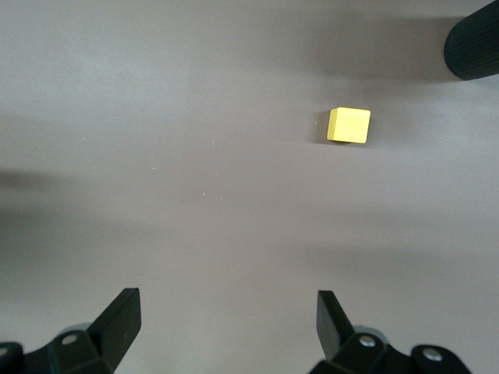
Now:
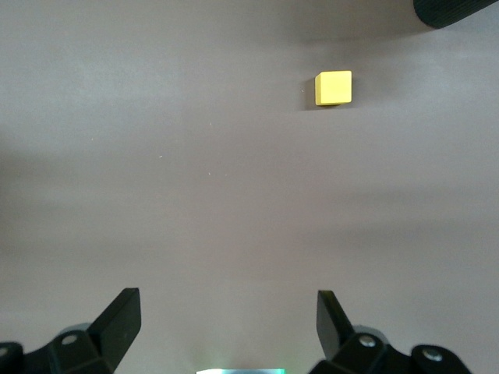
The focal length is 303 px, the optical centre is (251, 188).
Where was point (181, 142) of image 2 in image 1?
[178, 157]
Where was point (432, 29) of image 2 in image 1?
[459, 79]
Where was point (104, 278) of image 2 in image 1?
[73, 288]
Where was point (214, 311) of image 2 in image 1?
[186, 340]
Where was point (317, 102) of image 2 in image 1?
[329, 137]
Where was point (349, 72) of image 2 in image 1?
[368, 112]
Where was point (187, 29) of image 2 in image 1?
[203, 40]
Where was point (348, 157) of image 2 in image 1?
[352, 198]
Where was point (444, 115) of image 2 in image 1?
[459, 170]
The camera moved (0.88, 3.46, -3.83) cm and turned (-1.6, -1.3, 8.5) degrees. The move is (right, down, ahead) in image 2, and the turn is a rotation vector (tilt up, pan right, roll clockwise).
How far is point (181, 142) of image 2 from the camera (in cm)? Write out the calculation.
In image 1: (178, 157)
Lens distortion: small
Corrected for the turn = (178, 157) rotated by (1.6, 1.3, -8.5) degrees = (181, 159)
Disparity in y = 159 - 142 = 17 px
Pixels from centre = 159 - 188 = -29 px
Depth = (focal length * move down - pixels from centre * move ahead) / disparity = (303 * 3.46 - (-29) * (-3.83)) / 17 = (1048.38 - 111.07) / 17 = 937.31 / 17 = 55.1 cm
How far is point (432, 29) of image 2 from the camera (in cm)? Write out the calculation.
In image 1: (459, 79)
Lens distortion: small
Corrected for the turn = (459, 79) rotated by (1.6, 1.3, -8.5) degrees = (452, 37)
Disparity in x = 452 - 432 = 20 px
Pixels from centre = 452 - 251 = 201 px
Depth = (focal length * move right - pixels from centre * move ahead) / disparity = (303 * 0.88 - 201 * (-3.83)) / 20 = (266.64 - (-769.83)) / 20 = 1036.47 / 20 = 51.8 cm
